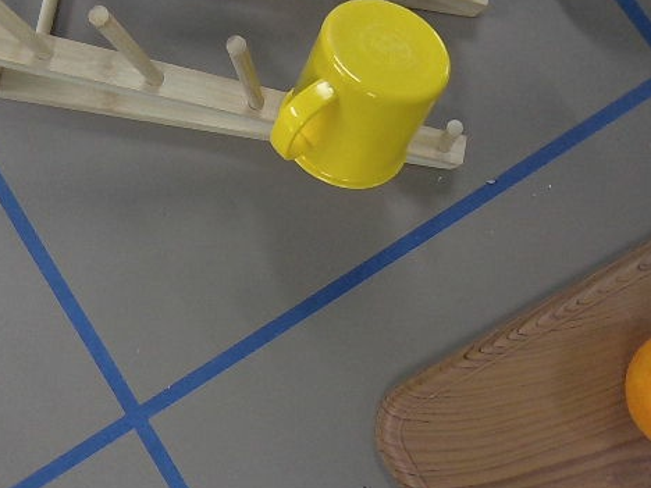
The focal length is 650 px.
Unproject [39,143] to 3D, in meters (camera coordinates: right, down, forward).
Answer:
(-0.186, -0.065, 0.414)

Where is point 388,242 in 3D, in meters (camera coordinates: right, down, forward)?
(0.039, -0.001, 0.406)

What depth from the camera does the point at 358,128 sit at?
12.41 inches

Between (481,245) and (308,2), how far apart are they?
7.57 inches

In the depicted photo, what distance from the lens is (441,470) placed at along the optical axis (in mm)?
380

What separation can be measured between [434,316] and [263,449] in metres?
0.133

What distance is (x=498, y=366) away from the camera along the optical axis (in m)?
0.386

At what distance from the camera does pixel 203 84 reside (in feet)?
1.161

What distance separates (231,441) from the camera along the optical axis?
0.394 m

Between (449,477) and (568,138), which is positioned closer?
(449,477)

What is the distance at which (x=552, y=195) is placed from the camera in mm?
409

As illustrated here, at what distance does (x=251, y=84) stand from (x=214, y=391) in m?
0.189

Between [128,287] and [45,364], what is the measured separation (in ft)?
0.236

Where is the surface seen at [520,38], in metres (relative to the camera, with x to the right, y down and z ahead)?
(0.124, -0.131, 0.419)

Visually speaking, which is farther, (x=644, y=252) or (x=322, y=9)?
(x=322, y=9)

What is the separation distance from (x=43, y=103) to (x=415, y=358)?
0.938 feet

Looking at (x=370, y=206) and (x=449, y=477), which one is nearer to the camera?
(x=449, y=477)

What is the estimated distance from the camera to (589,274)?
402mm

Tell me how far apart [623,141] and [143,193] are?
0.996 ft

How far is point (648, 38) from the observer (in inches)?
16.47

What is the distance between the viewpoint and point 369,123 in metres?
0.312
